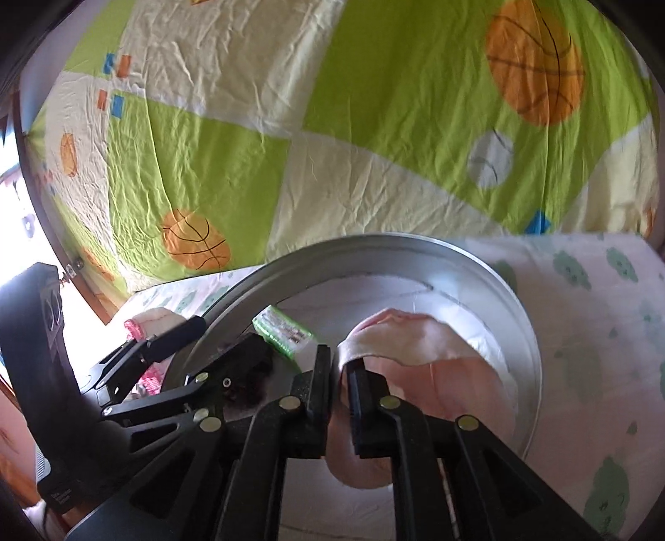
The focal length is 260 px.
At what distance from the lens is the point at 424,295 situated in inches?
9.40

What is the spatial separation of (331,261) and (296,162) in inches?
5.20

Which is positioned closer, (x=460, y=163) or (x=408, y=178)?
(x=460, y=163)

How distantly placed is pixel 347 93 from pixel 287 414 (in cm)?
28.4

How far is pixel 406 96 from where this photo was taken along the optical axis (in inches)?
8.23

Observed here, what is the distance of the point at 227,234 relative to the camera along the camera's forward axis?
37.7 cm

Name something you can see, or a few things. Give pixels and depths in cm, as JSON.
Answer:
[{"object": "green tissue pack", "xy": [283, 329], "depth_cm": 19.1}, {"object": "round metal tin", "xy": [524, 333], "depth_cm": 12.3}, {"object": "pale pink cloth", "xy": [416, 346], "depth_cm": 11.8}]

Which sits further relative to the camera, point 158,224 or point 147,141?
point 158,224

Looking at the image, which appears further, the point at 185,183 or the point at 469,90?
the point at 185,183

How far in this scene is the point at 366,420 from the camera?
0.073 metres

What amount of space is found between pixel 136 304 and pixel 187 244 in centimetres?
34.2

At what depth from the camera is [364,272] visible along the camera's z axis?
0.275m

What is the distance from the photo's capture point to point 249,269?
42.0 cm

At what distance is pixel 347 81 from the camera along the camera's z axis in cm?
20.3

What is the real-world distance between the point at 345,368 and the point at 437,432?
47 mm

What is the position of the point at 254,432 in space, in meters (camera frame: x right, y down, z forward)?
(-0.023, 0.042, 0.062)

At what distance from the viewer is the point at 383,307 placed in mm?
248

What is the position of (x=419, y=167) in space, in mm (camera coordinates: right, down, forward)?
(97, -138, 262)
